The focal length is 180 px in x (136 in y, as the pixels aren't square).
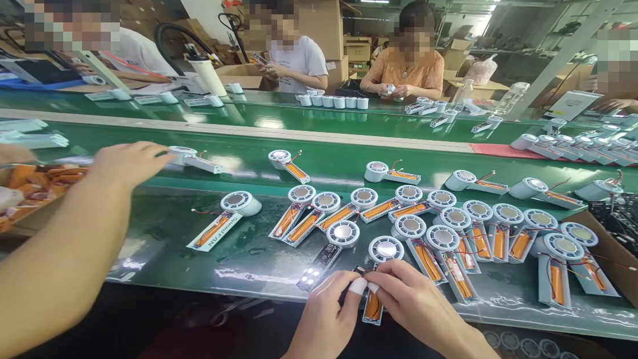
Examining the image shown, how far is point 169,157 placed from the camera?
0.51 metres

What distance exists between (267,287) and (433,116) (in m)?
1.01

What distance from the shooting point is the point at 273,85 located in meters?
1.53

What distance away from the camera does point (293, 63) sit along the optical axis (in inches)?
49.19

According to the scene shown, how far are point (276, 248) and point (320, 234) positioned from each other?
0.09 meters

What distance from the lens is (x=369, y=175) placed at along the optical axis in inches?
18.89

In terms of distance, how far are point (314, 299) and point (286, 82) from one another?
63.42 inches

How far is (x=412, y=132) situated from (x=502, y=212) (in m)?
1.22

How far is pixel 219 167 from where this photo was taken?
0.61 metres

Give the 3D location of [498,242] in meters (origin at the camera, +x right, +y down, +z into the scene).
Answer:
(0.343, 0.161, 0.273)

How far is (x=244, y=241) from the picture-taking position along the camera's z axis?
1.326 ft

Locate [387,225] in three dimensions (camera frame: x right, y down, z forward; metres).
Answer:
(0.156, 0.137, 0.384)

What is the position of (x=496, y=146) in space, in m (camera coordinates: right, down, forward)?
(0.678, -0.170, 0.566)

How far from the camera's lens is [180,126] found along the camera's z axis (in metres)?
0.91

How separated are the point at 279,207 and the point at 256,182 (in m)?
0.18

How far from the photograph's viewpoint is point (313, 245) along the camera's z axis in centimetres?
37.2

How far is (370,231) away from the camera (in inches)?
15.36

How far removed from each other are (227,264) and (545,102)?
176.7cm
